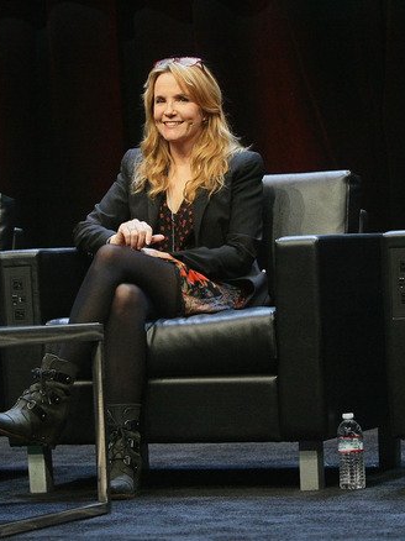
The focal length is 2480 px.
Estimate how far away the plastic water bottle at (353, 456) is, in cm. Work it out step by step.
Opposite edges: (349, 412), (353, 490)
Physical size ≈ 18.4 cm
Size in pixels = sqrt((353 - 349)^2 + (490 - 412)^2) = 78 px
Distance = focal length * physical size / size in pixels = 2480 * 18.4 / 78 = 585.0 cm
